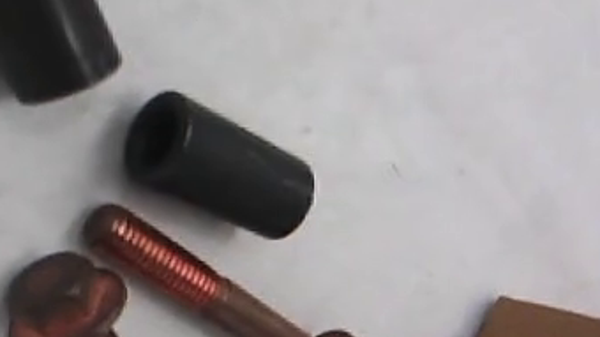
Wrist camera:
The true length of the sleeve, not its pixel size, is 37mm.
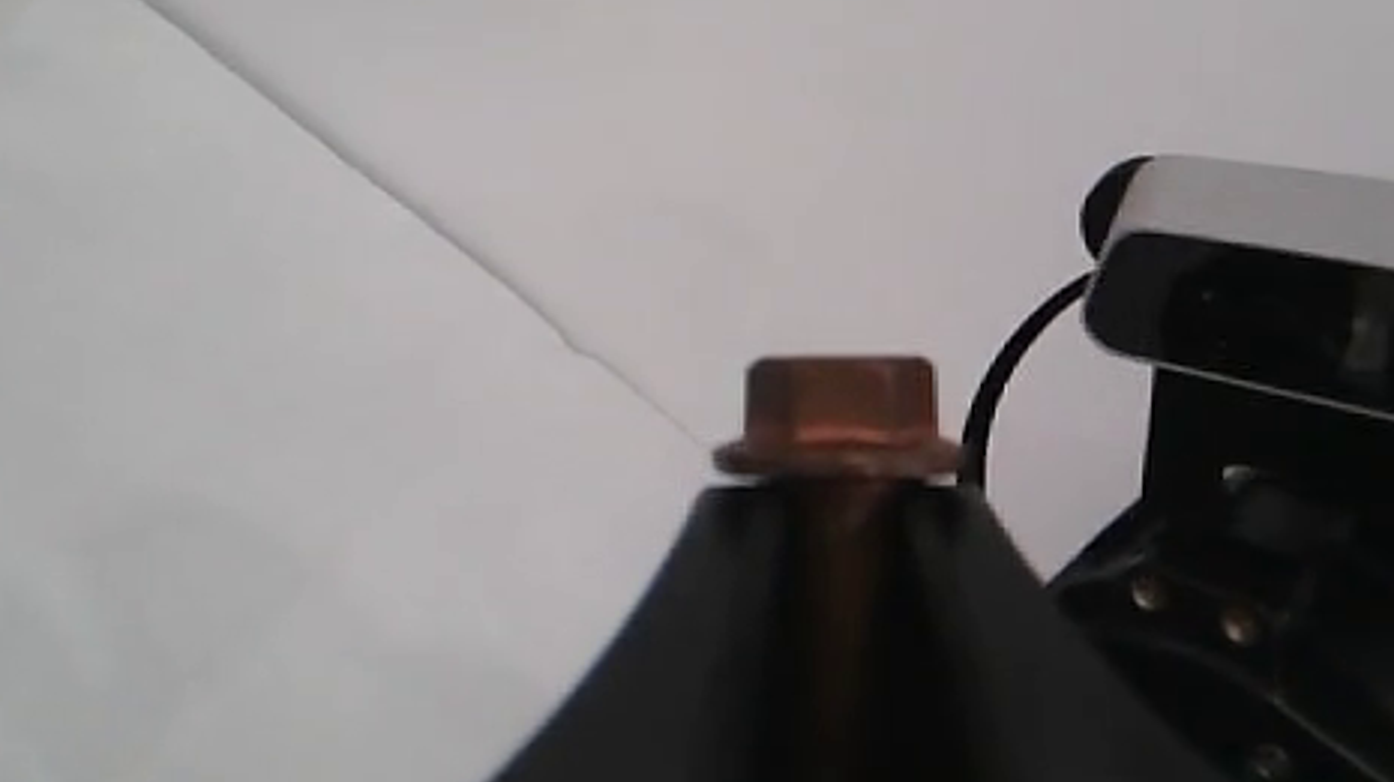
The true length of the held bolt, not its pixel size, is 15mm.
